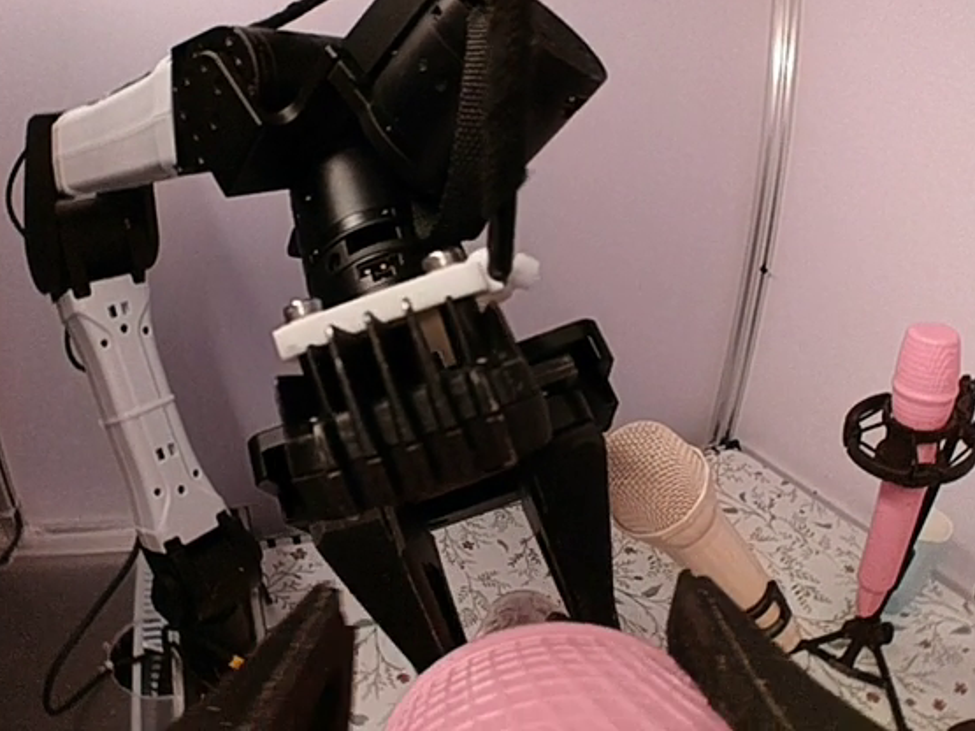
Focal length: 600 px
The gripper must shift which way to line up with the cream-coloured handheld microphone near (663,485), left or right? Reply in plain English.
Aligning the TCP with the cream-coloured handheld microphone near (663,485) requires a shift to the right.
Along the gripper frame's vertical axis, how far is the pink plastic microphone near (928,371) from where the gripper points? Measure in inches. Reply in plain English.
The up/down move of the end effector in its own frame that lines it up with the pink plastic microphone near (928,371) is 2.8 inches down.
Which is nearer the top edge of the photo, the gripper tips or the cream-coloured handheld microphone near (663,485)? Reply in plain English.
The cream-coloured handheld microphone near (663,485) is closer to the top edge than the gripper tips.
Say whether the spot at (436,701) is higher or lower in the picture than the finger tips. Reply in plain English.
In the picture, the spot at (436,701) appears lower than the finger tips.
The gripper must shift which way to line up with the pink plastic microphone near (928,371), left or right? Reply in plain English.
Aligning the TCP with the pink plastic microphone near (928,371) requires a shift to the right.
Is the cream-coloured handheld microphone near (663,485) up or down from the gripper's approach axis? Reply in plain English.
To aim directly at the cream-coloured handheld microphone near (663,485), the end effector must shift, in its own frame, down.
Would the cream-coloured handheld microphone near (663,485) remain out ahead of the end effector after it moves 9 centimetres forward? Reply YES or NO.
YES
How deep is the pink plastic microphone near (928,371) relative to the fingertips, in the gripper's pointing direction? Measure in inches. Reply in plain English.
To be level with the pink plastic microphone near (928,371), the gripper must still advance 7.1 inches.
